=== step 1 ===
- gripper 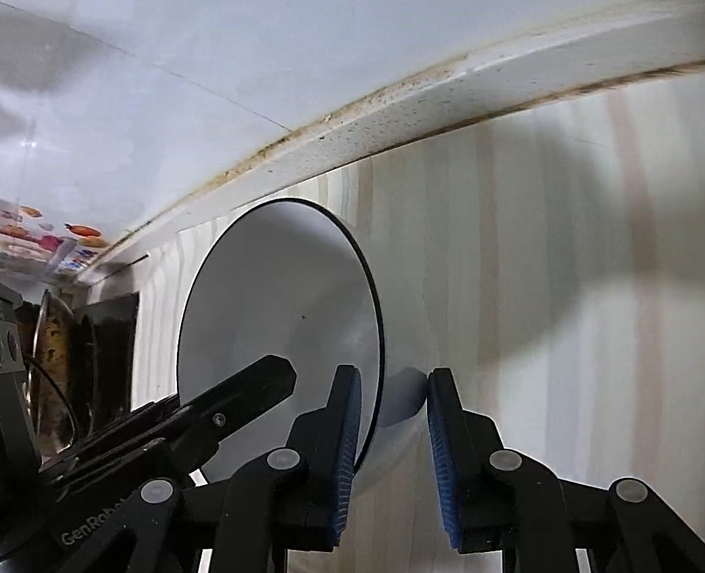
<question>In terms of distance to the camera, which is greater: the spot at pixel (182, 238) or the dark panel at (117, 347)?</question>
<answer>The dark panel at (117, 347)</answer>
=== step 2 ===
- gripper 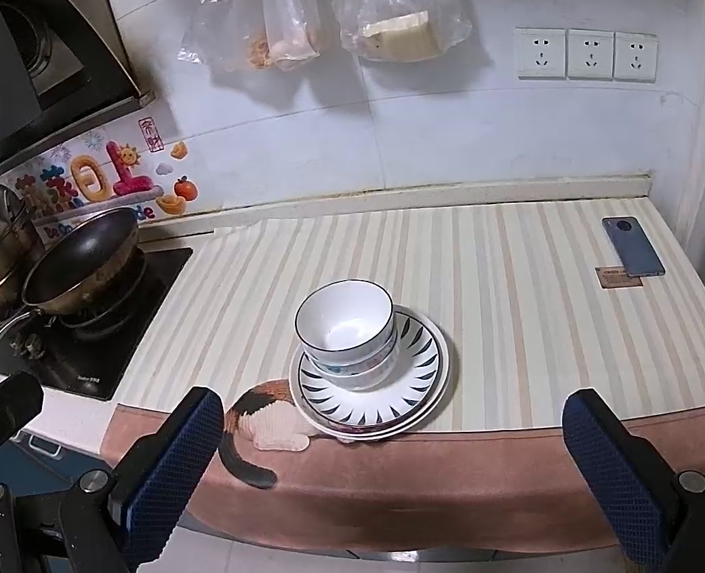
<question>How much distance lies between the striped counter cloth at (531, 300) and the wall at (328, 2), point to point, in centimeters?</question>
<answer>57.6 cm</answer>
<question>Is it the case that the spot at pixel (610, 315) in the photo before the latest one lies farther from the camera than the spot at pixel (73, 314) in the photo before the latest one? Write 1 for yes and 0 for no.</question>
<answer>0</answer>
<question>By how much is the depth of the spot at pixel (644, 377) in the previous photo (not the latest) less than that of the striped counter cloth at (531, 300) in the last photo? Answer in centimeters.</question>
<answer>45.2 cm</answer>
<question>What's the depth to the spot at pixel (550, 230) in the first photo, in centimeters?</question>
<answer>20.0 cm</answer>
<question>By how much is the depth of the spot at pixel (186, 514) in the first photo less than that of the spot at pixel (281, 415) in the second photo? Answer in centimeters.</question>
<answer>49.6 cm</answer>
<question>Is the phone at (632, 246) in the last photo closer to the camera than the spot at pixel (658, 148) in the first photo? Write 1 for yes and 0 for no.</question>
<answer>0</answer>
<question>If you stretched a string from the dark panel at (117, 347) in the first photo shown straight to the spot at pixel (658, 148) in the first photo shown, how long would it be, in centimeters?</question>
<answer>78.7 cm</answer>
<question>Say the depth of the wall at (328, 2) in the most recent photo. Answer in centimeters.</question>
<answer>56.3 cm</answer>
